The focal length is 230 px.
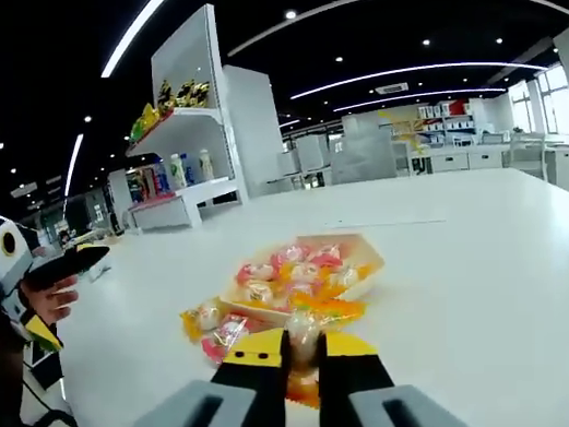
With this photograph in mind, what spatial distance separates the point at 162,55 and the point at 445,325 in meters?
1.990

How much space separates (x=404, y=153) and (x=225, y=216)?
1.809 meters

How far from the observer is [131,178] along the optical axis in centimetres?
616.5

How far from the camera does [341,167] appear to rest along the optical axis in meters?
1.526

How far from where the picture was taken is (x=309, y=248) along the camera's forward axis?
0.361 m

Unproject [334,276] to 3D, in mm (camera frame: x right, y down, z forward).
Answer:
(54, 68, 238)

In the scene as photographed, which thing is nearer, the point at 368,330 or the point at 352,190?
the point at 368,330

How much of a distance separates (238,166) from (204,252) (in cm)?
72.7

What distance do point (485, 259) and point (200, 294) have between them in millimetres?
433

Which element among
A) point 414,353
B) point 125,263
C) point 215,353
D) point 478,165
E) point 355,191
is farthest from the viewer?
point 478,165

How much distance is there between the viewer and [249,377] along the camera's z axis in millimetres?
61

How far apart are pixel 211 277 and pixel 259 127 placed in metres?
3.087

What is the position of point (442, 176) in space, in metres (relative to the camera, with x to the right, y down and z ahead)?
(0.622, -0.153, 0.748)

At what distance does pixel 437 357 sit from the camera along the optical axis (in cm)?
12.6

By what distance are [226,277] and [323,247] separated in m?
0.181

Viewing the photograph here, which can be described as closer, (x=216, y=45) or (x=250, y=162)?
(x=216, y=45)

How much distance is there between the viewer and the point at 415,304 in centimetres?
20.0

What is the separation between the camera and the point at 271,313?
20.9cm

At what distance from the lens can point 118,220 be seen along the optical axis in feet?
19.124

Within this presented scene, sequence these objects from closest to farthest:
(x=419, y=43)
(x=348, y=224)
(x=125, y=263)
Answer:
1. (x=348, y=224)
2. (x=125, y=263)
3. (x=419, y=43)

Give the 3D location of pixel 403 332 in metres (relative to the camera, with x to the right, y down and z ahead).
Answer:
(0.107, 0.109, 0.170)

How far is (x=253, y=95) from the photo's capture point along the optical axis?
3136mm

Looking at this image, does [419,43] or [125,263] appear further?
[419,43]
